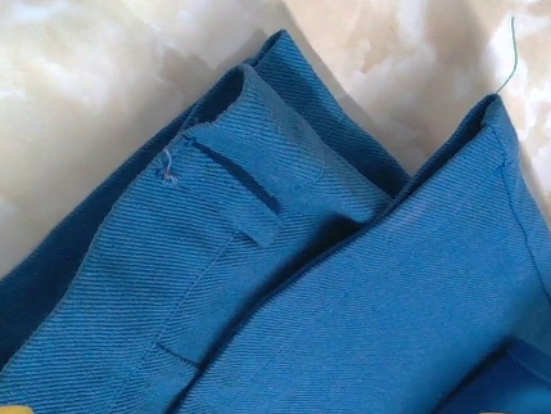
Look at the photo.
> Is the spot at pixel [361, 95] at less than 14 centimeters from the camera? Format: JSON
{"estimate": false}
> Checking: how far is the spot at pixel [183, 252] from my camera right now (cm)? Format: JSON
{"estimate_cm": 16.1}
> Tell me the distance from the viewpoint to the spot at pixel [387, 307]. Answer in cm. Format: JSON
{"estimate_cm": 21.4}
